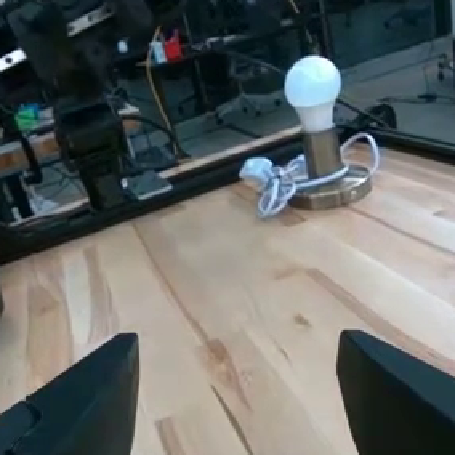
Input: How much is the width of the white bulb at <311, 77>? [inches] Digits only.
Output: 2.3
